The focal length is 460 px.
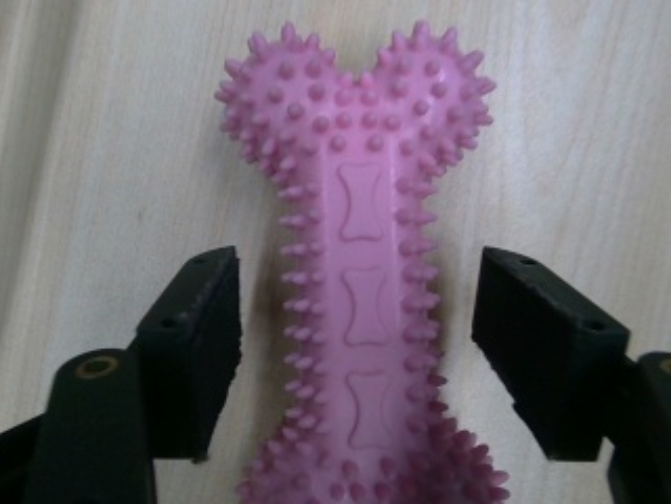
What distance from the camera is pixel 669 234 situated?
123 mm

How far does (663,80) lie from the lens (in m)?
0.12

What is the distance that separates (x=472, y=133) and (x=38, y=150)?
110 millimetres

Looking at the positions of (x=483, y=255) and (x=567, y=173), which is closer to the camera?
(x=483, y=255)

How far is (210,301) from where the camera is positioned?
0.250 ft

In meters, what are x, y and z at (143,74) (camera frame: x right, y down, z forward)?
(-0.051, -0.047, 0.119)

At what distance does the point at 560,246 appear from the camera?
0.12m

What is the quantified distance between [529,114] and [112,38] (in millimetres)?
113

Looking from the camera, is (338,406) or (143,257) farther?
(143,257)

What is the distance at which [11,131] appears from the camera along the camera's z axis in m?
0.12

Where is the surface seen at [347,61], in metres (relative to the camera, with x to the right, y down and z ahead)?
(0.003, -0.050, 0.121)

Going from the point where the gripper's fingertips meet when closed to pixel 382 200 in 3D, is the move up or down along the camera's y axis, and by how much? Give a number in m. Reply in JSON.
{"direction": "up", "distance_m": 0.018}

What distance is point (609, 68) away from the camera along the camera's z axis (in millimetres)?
123

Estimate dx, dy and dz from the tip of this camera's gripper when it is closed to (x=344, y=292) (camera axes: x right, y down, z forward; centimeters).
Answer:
(-0.4, 0.1, -2.3)

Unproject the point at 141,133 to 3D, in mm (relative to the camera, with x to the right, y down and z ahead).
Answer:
(-51, -31, 119)

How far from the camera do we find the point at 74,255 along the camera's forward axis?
0.385 ft

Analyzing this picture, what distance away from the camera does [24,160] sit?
0.385ft

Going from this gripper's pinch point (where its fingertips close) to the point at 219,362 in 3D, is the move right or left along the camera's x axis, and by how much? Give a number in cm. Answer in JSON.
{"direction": "left", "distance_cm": 2.6}

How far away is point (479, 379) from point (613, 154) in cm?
6.9

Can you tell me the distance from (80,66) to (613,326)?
0.440 feet

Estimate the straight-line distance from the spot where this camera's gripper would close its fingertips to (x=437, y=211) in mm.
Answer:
29

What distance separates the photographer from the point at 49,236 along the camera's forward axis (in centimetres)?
11.7

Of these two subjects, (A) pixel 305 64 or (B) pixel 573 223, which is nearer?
(A) pixel 305 64

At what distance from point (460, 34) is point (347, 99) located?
2.03 inches

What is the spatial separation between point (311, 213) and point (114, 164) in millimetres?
62
